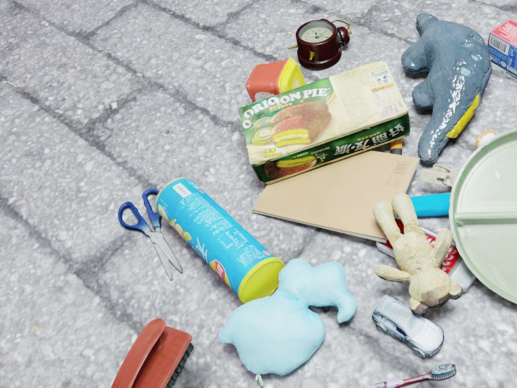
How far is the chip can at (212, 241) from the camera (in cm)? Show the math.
Opposite edges: (166, 185), (272, 292)
True span across the view ≈ 20.6 cm
Span in the image = √((272 - 166)² + (292 - 185)²) = 151 px
Focal length ≈ 530 px
Distance = focal length · true span / span in the image = 530 · 20.6 / 151 = 72.3 cm
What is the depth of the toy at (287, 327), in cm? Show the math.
Opposite edges: (243, 364), (343, 266)
True span across the view ≈ 17.0 cm
Span in the image = √((343 - 243)² + (364 - 266)²) = 140 px
Distance = focal length · true span / span in the image = 530 · 17.0 / 140 = 64.4 cm
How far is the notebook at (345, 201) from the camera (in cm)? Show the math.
Opposite edges: (252, 207), (385, 238)
True span across the view ≈ 19.9 cm
Span in the image = √((385 - 252)² + (238 - 207)²) = 137 px
Distance = focal length · true span / span in the image = 530 · 19.9 / 137 = 77.0 cm
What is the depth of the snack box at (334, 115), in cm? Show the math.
Opposite edges: (246, 147), (401, 94)
True span across the view ≈ 24.6 cm
Span in the image = √((401 - 246)² + (147 - 94)²) = 164 px
Distance = focal length · true span / span in the image = 530 · 24.6 / 164 = 79.5 cm
